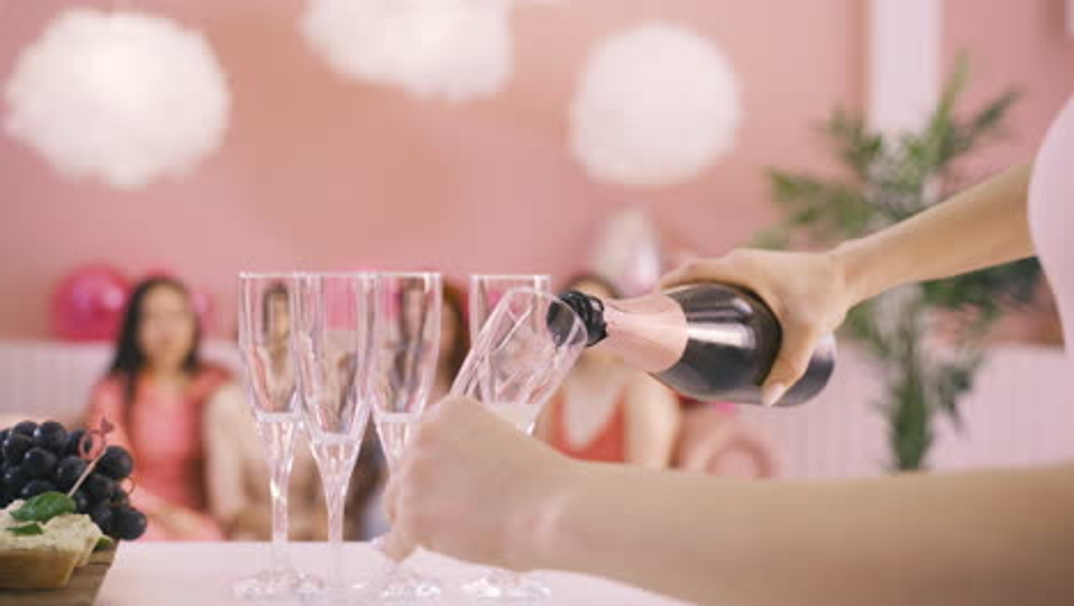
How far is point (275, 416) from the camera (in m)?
1.125
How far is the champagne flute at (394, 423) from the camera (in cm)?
111.2
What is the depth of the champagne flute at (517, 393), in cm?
101.9
